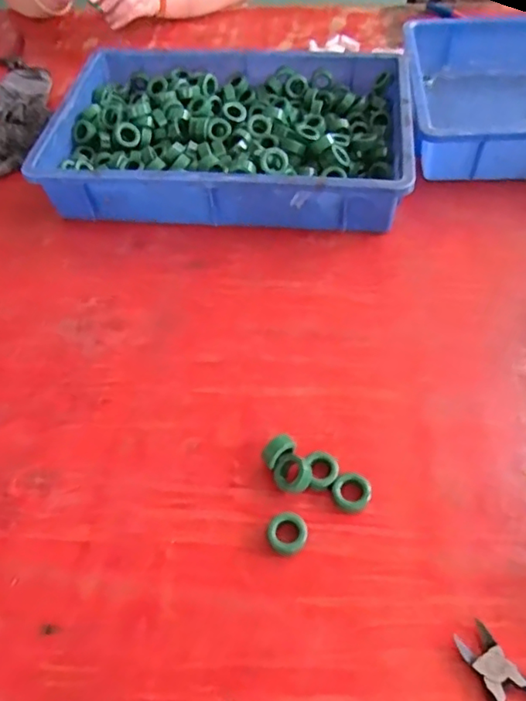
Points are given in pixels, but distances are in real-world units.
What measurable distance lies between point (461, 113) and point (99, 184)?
521 mm

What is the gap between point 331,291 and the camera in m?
0.605

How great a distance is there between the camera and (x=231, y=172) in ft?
2.001

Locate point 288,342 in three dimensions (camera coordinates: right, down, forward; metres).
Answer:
(0.025, -0.008, 0.563)

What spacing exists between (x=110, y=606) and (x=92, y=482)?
0.106 meters

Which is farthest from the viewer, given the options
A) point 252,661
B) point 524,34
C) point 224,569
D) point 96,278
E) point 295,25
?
point 295,25

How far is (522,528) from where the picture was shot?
17.27 inches

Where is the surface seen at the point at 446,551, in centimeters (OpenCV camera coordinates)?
(14.0, 15.3, 42.9)

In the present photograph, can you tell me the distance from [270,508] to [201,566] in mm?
70

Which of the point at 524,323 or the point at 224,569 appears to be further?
the point at 524,323

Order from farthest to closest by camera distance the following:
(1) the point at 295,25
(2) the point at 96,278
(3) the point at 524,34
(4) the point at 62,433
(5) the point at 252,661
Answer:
(1) the point at 295,25, (3) the point at 524,34, (2) the point at 96,278, (4) the point at 62,433, (5) the point at 252,661

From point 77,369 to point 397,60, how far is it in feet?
1.869

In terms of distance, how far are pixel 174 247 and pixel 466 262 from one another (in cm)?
33.1

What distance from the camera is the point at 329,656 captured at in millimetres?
389

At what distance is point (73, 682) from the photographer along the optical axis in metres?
0.388

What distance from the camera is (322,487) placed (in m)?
0.456

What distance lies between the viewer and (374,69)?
0.759m

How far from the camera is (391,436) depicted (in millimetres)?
490

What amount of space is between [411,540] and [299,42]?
2.747 feet

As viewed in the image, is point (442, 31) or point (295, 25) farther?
point (295, 25)

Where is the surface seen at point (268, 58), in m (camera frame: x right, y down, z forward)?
(0.008, -0.403, 0.776)

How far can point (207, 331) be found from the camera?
580 mm

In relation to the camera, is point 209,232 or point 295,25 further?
point 295,25
